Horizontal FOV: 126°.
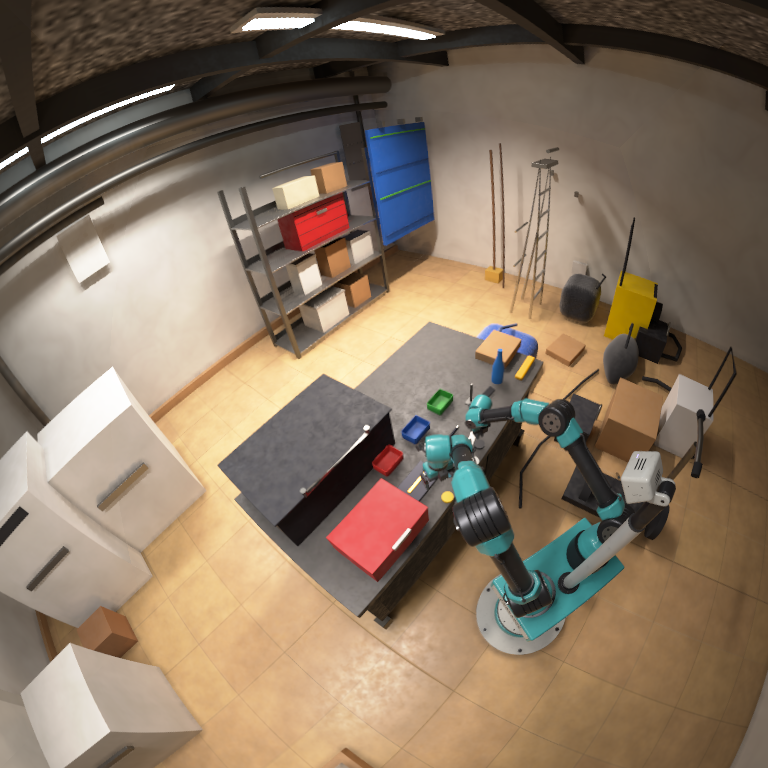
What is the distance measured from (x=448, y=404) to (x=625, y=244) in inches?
123.54

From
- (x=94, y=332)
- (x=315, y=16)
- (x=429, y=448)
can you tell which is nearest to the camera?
(x=429, y=448)

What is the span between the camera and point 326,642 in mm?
1642

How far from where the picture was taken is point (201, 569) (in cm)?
203.3

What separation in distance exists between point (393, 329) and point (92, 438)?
3016 mm

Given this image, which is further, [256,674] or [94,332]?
[94,332]

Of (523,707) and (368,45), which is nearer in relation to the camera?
(523,707)

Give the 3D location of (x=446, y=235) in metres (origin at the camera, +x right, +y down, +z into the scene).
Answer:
(0.893, -2.122, 4.635)

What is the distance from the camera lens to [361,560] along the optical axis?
1.17m

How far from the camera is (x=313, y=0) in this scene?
103.8 centimetres

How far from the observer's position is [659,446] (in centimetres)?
216.4

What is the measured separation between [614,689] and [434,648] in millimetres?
1127

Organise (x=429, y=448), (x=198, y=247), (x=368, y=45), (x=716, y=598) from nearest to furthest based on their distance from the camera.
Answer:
1. (x=429, y=448)
2. (x=716, y=598)
3. (x=368, y=45)
4. (x=198, y=247)

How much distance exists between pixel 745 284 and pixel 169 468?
5690 mm

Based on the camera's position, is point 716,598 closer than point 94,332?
Yes

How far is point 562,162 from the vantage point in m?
2.94

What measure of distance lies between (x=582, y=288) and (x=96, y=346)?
4902mm

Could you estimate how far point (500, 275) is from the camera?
4.16 metres

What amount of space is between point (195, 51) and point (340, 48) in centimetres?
127.0

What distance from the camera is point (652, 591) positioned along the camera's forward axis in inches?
57.22

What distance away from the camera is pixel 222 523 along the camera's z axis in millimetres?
2307

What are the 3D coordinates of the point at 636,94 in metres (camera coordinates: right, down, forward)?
(2.432, -2.789, 1.886)

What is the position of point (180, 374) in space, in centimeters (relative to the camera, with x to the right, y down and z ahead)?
(-223.1, -10.4, 338.6)
